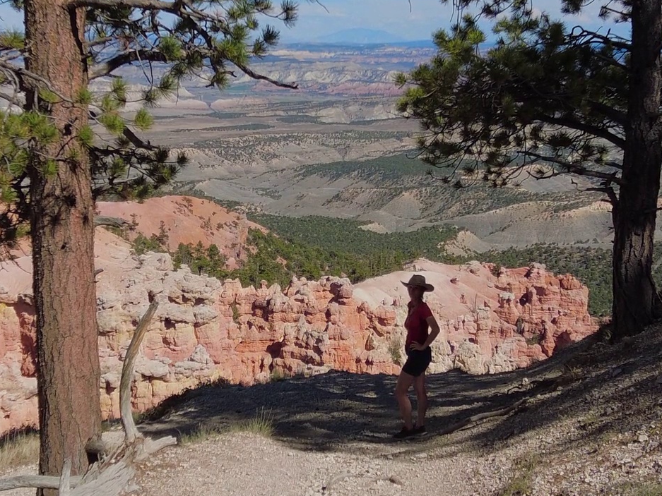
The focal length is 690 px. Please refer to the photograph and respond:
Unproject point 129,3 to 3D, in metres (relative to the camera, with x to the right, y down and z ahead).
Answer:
(-1.32, -1.61, 4.49)

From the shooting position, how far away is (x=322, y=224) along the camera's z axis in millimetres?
58972

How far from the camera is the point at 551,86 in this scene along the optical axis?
24.8 feet

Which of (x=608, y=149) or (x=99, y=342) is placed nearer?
(x=608, y=149)

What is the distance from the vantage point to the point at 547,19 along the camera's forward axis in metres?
8.17

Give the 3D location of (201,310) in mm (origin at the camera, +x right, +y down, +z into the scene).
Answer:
(-3666, 1783, 19422)

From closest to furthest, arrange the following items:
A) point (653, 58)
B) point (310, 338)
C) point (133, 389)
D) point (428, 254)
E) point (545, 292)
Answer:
point (653, 58) < point (133, 389) < point (310, 338) < point (545, 292) < point (428, 254)

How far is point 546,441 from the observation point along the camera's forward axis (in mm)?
5308

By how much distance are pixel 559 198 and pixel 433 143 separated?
61.2 meters

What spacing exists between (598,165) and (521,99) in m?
2.94

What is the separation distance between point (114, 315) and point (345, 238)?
115 feet

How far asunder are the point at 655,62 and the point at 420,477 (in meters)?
4.93

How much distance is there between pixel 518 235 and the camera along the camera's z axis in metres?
57.4

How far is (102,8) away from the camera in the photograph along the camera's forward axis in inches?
194

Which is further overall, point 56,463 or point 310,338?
point 310,338

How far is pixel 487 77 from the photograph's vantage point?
288 inches

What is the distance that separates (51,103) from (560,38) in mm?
5631

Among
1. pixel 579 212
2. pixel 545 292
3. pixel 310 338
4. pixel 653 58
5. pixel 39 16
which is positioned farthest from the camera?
pixel 579 212

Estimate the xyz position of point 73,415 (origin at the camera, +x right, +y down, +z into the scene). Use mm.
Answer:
(-1786, 1165, 4722)

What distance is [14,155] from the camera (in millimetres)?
4141

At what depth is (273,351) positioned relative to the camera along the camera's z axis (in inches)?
839

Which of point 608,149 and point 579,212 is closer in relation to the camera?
point 608,149

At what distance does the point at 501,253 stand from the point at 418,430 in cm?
4162
